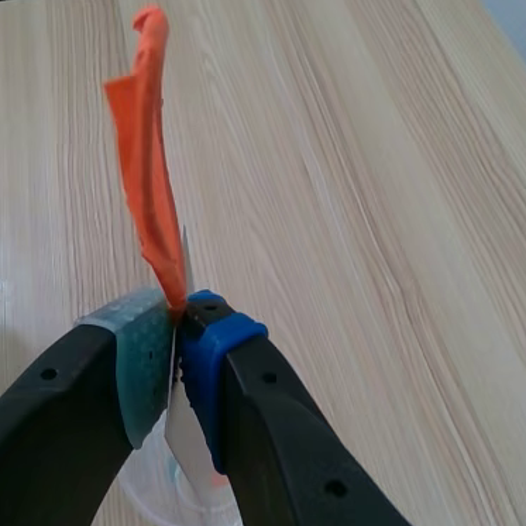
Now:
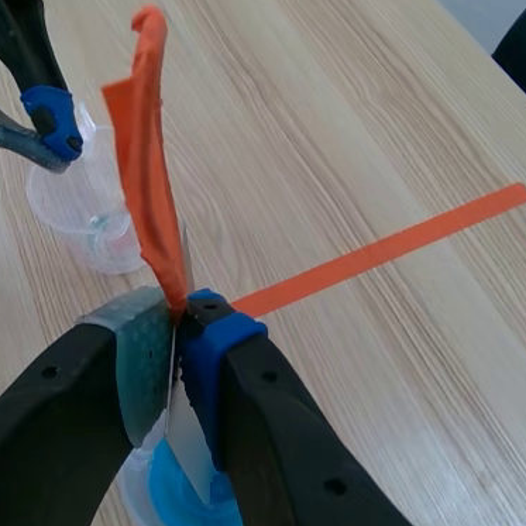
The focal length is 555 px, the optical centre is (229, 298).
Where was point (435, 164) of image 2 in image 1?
out of view
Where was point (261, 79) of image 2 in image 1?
[409, 285]
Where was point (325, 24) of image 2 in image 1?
[493, 225]
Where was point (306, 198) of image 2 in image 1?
[447, 467]
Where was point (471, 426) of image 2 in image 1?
out of view
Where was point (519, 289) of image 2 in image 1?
out of view
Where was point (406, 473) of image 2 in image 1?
out of view
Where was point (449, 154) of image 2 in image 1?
out of view
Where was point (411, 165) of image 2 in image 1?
out of view
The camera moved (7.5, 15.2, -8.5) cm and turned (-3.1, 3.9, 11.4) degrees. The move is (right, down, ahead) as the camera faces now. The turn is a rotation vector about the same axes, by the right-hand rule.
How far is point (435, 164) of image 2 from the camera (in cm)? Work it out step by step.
Same point in image 1: out of view, so can't triangulate
Estimated depth: about 47.9 cm
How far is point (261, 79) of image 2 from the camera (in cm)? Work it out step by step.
Same point in image 1: (409, 285)
Lens distortion: small
With the camera's turn undone = (409, 285) rotated by (3.1, -3.9, -11.4) degrees = (360, 224)
Disparity in y = 224 - 79 = 145 px
Pixels from centre = 224 - 298 = -74 px
Depth = (focal length * move down - pixels from centre * move ahead) / disparity = (555 * 15.2 - (-74) * (-8.5)) / 145 = (8436 - 629) / 145 = 7807 / 145 = 53.8 cm
